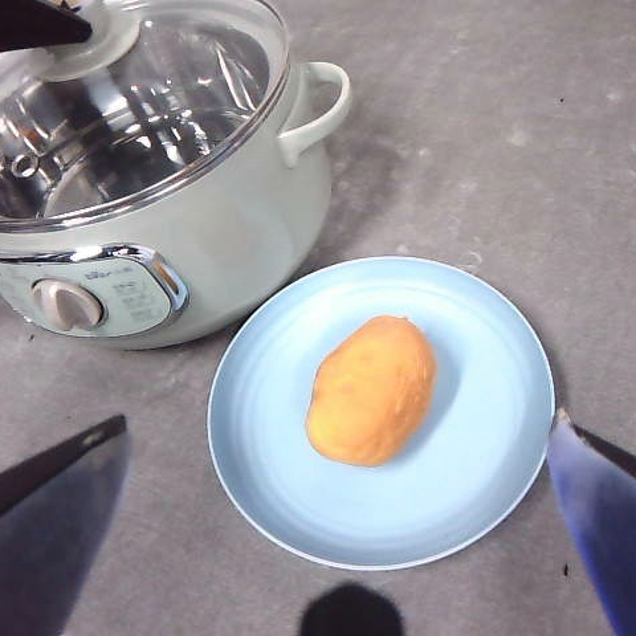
the depth move for the lid to reach the potato, relative to the camera, is closer
To line the lid up with the gripper, the robot's other arm would have to move it in this image to the right.
For the potato @ 374,383 to end up where the plate @ 403,513 is, the camera-frame move is 1.6 centimeters right, 7.2 centimeters down and 1.3 centimeters forward.
the on-screen vertical direction for getting the plate @ 403,513 to the lid is up
